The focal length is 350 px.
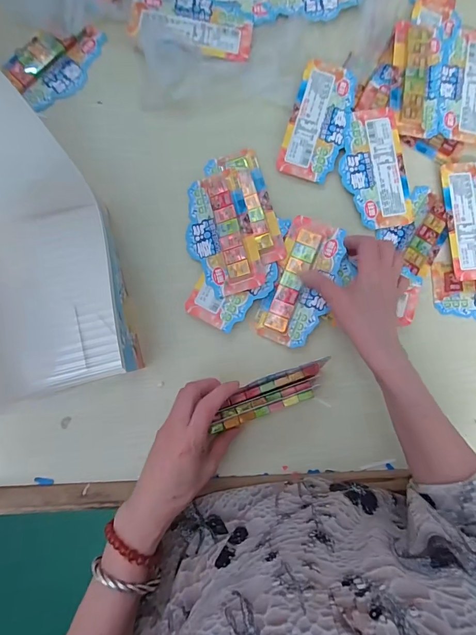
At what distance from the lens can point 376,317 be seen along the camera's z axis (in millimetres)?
343

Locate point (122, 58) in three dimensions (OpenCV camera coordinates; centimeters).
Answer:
(-14.1, -31.7, 43.3)

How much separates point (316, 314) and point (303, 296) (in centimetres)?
2.6

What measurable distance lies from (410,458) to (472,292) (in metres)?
0.23

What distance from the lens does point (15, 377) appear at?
0.41 metres

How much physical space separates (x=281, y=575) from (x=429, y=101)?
0.53m

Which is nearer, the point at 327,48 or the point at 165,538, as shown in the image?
the point at 165,538

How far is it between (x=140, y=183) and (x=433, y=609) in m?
0.45

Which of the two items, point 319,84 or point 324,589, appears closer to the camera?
point 324,589

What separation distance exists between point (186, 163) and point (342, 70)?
22.4cm

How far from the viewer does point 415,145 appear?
1.474 feet

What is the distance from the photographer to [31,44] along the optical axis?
0.42m

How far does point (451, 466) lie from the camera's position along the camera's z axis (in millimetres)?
314

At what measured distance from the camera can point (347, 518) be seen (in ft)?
1.04

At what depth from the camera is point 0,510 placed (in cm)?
37.9

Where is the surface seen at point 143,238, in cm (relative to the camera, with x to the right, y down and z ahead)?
(-11.2, -9.4, 42.2)

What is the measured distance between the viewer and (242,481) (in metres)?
0.40

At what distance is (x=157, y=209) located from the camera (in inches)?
16.72

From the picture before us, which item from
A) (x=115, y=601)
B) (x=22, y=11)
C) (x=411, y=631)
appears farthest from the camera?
(x=22, y=11)

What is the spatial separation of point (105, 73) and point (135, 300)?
282 millimetres

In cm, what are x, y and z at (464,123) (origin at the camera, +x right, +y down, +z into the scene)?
(28.4, -24.4, 44.5)

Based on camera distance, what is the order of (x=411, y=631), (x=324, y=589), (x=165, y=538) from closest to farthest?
(x=411, y=631) < (x=324, y=589) < (x=165, y=538)

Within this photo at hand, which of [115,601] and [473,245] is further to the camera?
[473,245]
